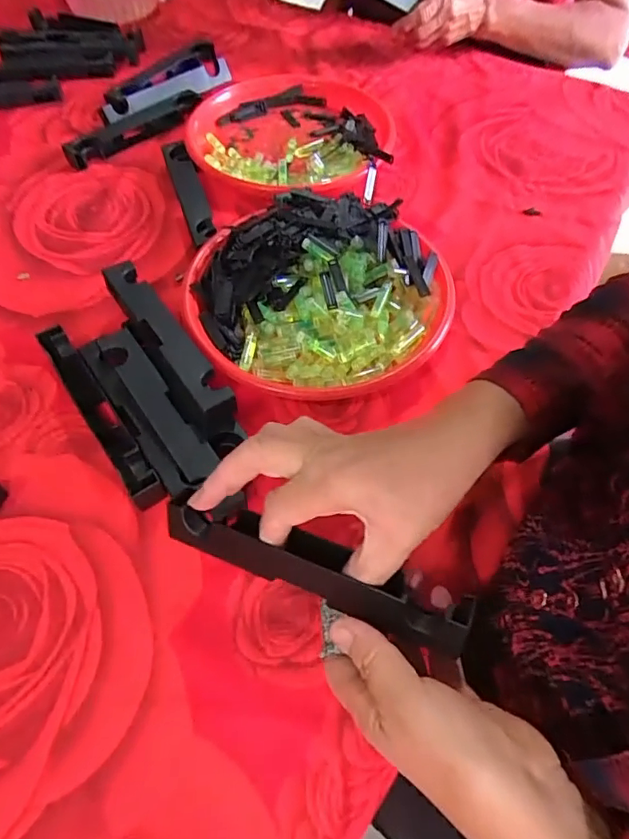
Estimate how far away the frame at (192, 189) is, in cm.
61.2
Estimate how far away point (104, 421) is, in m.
0.44
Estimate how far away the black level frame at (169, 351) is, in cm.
45.9
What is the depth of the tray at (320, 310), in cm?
51.5
